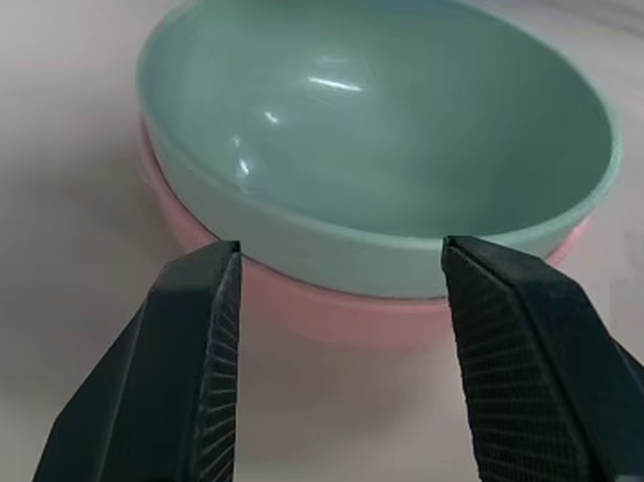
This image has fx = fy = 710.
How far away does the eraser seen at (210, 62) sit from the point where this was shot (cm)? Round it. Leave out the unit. eraser not visible
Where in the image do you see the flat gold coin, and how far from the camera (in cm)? not in the image
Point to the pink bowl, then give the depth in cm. (315, 308), 17 centimeters
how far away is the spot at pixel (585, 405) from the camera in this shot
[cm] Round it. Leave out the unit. 6
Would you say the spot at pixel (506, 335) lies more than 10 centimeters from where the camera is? no
